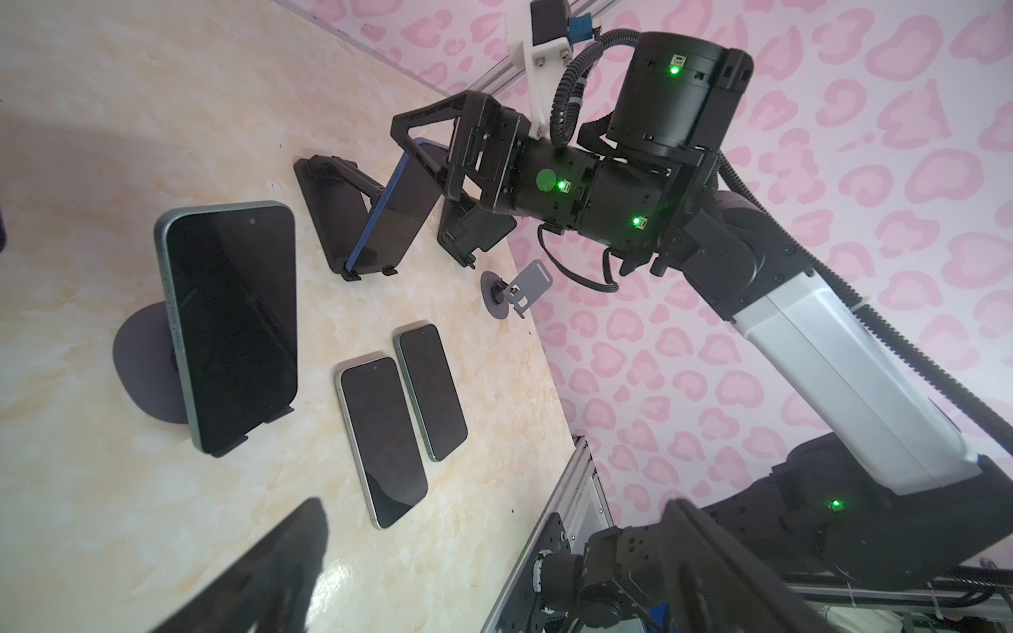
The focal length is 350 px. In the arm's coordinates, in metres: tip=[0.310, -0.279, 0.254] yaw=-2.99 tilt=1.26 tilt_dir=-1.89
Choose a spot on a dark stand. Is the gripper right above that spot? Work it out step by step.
Dark stand: pixel (142, 344)
Spot straight below the gripper: (161, 538)
Offset right in the picture ≈ -0.050 m
Offset up in the picture ≈ 0.102 m
Picture right, in the arm's axes = (cos(yaw), sin(yaw)) = (cos(-2.99), sin(-2.99)) = (-0.989, -0.151)
Picture up, in the arm's axes = (-sin(yaw), cos(yaw)) = (0.151, -0.989)
Move = offset right * picture right + offset up * picture up = -0.050 * (-0.989, -0.151) + 0.102 * (0.151, -0.989) = (0.065, -0.093) m
Target = tip + move = (0.310, -0.279) + (0.065, -0.093) = (0.375, -0.372) m
Distance to move = sqrt(0.065^2 + (-0.093)^2) = 0.113 m
Lined up (within 0.02 m)? 0.113 >= 0.02, so no
